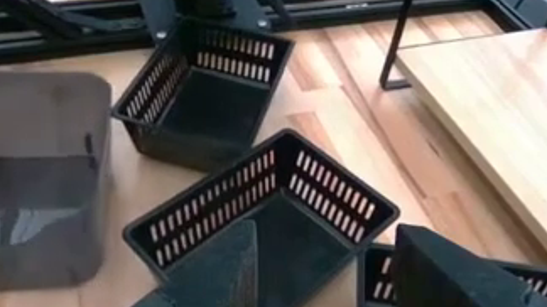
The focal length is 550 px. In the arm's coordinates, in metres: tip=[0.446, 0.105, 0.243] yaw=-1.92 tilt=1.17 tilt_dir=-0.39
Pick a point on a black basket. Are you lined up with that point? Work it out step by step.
Black basket: pixel (319, 213)
Going straight down, the gripper lands: below the image
Gap right in the image ≈ 0.042 m
Gap up in the image ≈ 0.214 m
Image right, in the arm's axes = (cos(yaw), sin(yaw)) = (cos(-1.92), sin(-1.92)) = (-0.342, -0.940)
Image up, in the arm's axes = (-sin(yaw), cos(yaw)) = (0.940, -0.342)
Move = gap right × image right + gap up × image up = 0.042 × (-0.342, -0.940) + 0.214 × (0.940, -0.342) = (0.187, -0.113) m
Goal = tip + move = (0.446, 0.105) + (0.187, -0.113) = (0.633, -0.008) m
Distance to move = √(0.187² + (-0.113)²) = 0.218 m
Lined up (within 0.02 m)? 0.218 ≥ 0.02, so no
